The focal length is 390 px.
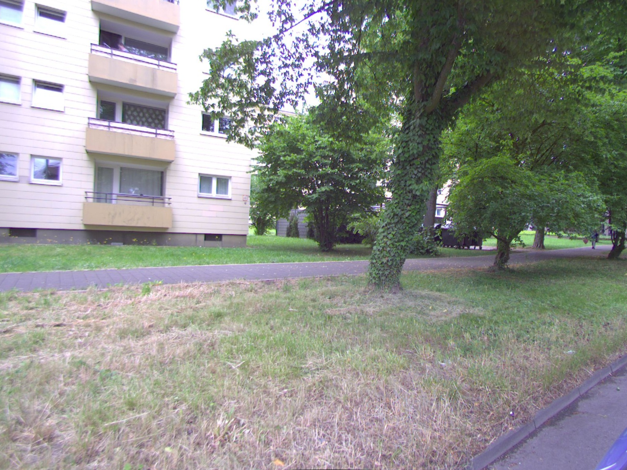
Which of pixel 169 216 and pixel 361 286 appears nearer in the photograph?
pixel 361 286

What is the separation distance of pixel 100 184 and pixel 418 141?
589 inches

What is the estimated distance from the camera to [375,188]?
639 cm

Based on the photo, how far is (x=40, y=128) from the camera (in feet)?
47.8

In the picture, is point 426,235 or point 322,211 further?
point 322,211

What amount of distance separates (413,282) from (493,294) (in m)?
1.87

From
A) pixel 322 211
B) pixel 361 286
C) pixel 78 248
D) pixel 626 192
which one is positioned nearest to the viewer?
pixel 361 286

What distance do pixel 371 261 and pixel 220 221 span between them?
1218cm

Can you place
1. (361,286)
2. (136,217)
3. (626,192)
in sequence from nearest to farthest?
1. (361,286)
2. (626,192)
3. (136,217)

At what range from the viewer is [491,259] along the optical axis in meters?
14.8

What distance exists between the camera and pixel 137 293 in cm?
634

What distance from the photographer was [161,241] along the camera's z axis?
54.4 feet

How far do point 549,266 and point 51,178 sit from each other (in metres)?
19.9

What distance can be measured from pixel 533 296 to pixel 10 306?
27.2 feet

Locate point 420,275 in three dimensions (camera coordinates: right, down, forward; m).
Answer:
(2.76, 1.01, 9.89)

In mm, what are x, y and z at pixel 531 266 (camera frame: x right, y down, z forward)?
(7512, 1030, 13079)

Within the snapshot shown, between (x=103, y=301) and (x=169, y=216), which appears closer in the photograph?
(x=103, y=301)

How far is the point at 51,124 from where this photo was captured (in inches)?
579

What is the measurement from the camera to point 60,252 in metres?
12.3

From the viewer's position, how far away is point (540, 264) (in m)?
13.3

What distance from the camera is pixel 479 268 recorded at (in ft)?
39.2

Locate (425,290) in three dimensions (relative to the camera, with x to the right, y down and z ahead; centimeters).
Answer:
(213, 102, 730)

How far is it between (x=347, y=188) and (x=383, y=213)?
12.3 meters
